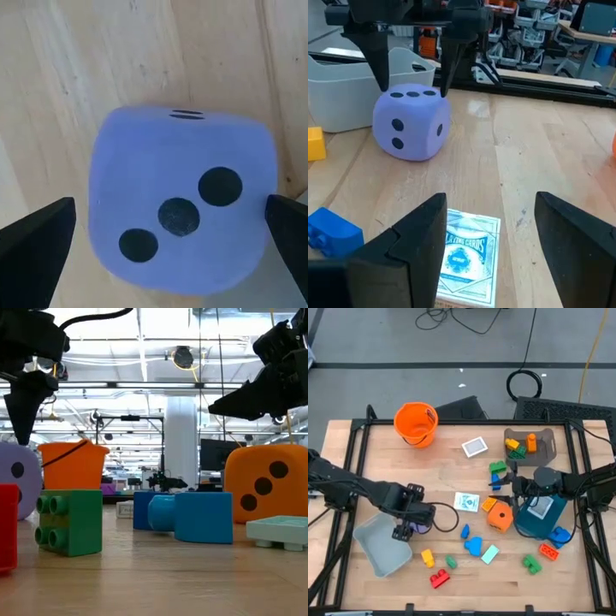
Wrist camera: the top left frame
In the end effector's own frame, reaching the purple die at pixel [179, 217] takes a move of 5 millimetres to the right, 6 millimetres down and 0 millimetres back.
